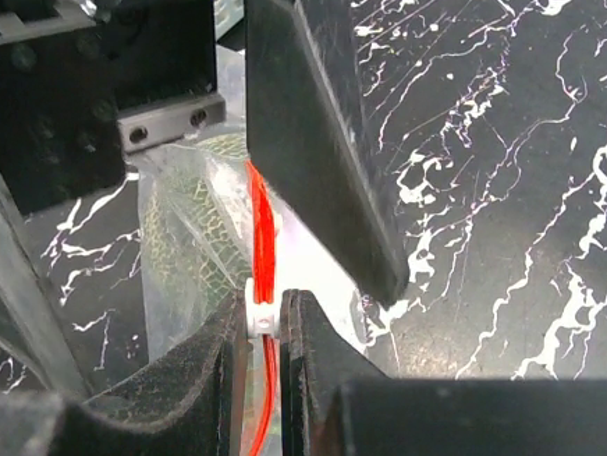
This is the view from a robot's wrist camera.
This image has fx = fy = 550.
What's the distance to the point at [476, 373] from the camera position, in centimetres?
34.1 centimetres.
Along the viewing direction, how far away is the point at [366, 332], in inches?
14.2 inches.
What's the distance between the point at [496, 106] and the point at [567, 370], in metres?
0.191 metres.
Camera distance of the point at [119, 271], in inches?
16.1 inches.
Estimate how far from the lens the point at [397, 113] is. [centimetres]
41.7 centimetres.
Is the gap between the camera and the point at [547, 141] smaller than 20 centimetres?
No.
